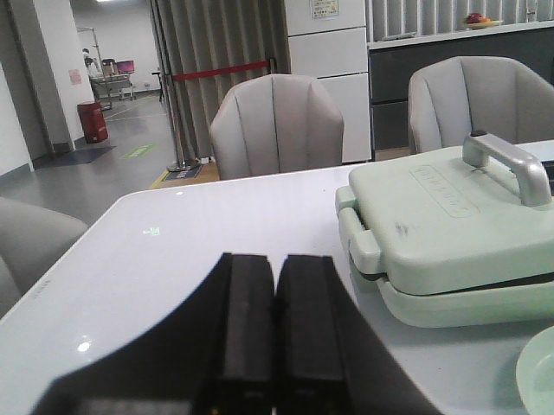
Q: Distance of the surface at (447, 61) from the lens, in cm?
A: Approximately 137.3 cm.
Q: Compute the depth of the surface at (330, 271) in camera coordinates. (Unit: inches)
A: 4.1 in.
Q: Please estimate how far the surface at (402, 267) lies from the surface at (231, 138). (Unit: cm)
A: The distance is about 126.3 cm.
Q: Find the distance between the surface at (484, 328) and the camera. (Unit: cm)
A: 38.9 cm or so.
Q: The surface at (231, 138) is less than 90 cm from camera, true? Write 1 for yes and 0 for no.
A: 0
